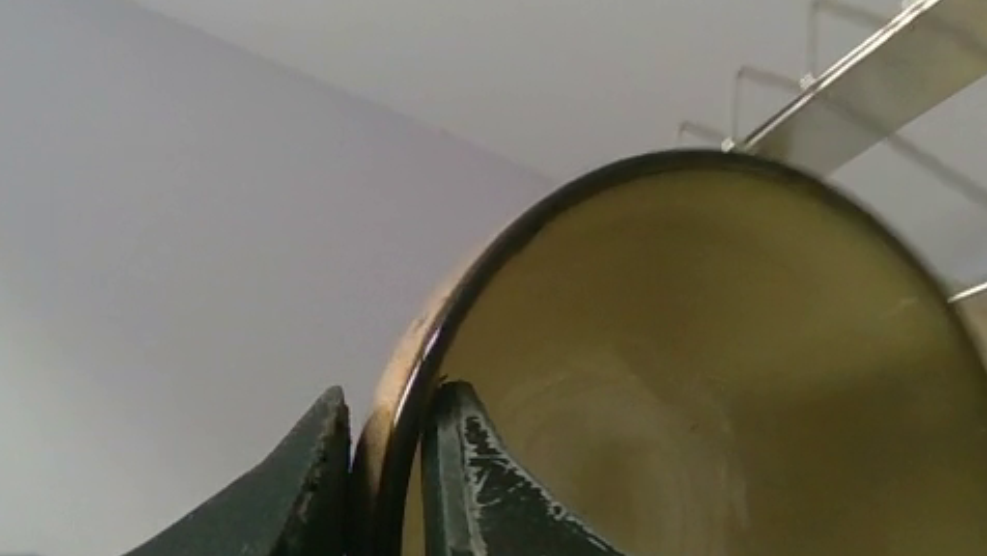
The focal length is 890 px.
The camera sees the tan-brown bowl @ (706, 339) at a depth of 16.8 centimeters.
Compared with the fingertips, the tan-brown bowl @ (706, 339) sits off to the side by 5.5 centimeters right.
